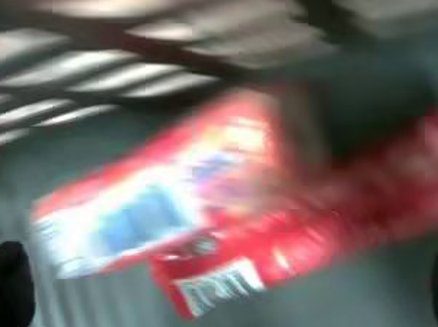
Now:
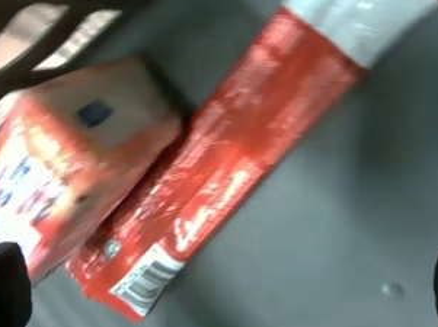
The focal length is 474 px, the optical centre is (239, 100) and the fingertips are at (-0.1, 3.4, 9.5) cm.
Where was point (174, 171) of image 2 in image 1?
[301, 205]
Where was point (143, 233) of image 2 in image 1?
[243, 244]
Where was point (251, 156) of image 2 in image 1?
[382, 224]
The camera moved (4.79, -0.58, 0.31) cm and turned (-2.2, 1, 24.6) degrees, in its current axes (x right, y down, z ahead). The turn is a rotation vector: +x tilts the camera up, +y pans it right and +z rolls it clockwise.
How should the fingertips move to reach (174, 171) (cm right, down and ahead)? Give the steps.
In image 1: (301, 205)
Lens distortion: small
Corrected for the turn = (301, 205) rotated by (2.2, -1, -24.6) degrees = (326, 153)
Parallax in x = 326 − 174 = 152 px
Pixels from centre = 326 − 239 = 87 px
Depth = (focal length × move right − pixels from centre × move ahead) / parallax = (474 × 4.79 − 87 × 0.31) / 152 = (2270.46 − 26.97) / 152 = 2243.49 / 152 = 14.8 cm
Right of the camera = (x − centre x) × depth / focal length = (174 − 239) × 14.8 / 474 = -2.0 cm
Down from the camera = (y − centre y) × depth / focal length = (171 − 100) × 14.8 / 474 = 2.2 cm
From the fingertips = (right, down, depth) − fingertips = (-2.0, 2.2, 14.8) − (-0.1, 3.4, 9.5) = (-1.9, -1.2, 5.3) cm
Between the fingers? no
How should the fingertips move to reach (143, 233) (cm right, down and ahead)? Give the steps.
In image 1: (243, 244)
Lens distortion: small
Corrected for the turn = (243, 244) rotated by (2.2, -1, -24.6) degrees = (290, 212)
Parallax in x = 290 − 143 = 147 px
Pixels from centre = 290 − 239 = 51 px
Depth = (focal length × move right − pixels from centre × move ahead) / parallax = (474 × 4.79 − 51 × 0.31) / 147 = (2270.46 − 15.81) / 147 = 2254.65 / 147 = 15.3 cm
Right of the camera = (x − centre x) × depth / focal length = (143 − 239) × 15.3 / 474 = -3.1 cm
Down from the camera = (y − centre y) × depth / focal length = (233 − 100) × 15.3 / 474 = 4.3 cm
From the fingertips = (right, down, depth) − fingertips = (-3.1, 4.3, 15.3) − (-0.1, 3.4, 9.5) = (-3.0, 0.9, 5.8) cm
Between the fingers? no
